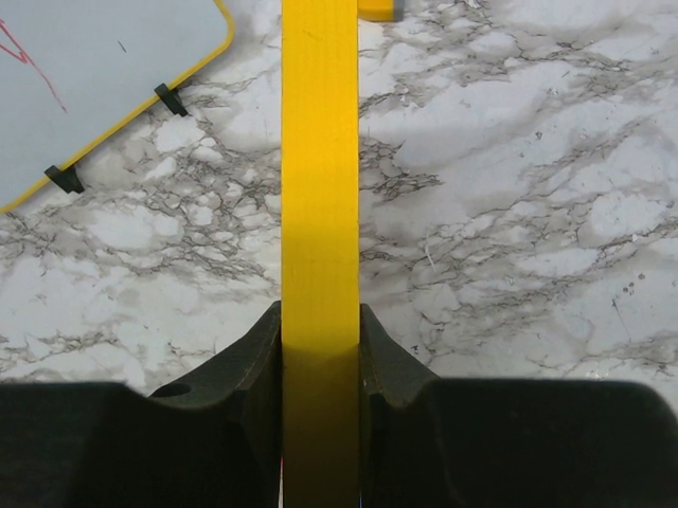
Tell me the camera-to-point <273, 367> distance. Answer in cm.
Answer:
10.4 centimeters.
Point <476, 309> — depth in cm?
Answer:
41.2 centimeters.
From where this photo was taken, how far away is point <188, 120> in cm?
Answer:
45.8 centimeters.
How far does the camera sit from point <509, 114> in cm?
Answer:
41.0 centimeters.
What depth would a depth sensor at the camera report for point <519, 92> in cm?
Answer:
40.9 centimeters.
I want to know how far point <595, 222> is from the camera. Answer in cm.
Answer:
39.8 centimeters.
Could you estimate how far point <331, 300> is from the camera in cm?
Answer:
11.3 centimeters.
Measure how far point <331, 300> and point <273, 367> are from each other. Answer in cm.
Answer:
2.3 centimeters.
